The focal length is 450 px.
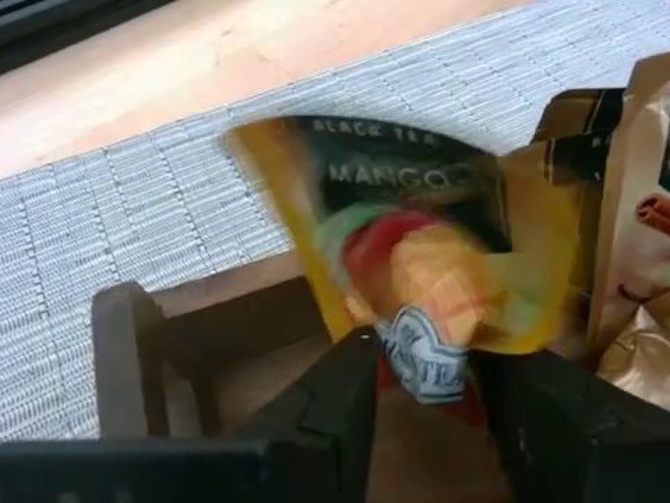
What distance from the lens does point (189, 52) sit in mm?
240

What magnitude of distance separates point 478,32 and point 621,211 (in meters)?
0.194

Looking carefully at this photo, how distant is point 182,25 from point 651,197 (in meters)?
0.249

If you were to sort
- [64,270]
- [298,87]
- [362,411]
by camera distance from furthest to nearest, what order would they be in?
1. [298,87]
2. [64,270]
3. [362,411]

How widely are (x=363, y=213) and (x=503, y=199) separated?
0.030 m

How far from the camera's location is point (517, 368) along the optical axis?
7.7 cm

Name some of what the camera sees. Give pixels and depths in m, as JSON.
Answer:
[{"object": "yellow mango sachet", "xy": [412, 252], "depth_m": 0.092}]

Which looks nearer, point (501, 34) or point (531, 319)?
point (531, 319)

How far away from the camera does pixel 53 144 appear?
0.206 m

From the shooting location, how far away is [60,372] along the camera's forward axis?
14.9 cm

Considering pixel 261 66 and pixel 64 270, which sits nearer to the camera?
pixel 64 270

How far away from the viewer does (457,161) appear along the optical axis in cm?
9.6

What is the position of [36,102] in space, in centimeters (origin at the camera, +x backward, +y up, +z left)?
(-22.1, 6.8, 13.5)

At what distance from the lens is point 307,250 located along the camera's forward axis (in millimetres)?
108

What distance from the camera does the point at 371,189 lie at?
101 millimetres

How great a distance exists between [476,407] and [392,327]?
2.4 cm

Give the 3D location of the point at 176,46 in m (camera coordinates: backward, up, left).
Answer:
(-0.242, 0.105, 0.081)

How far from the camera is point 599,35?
0.240m
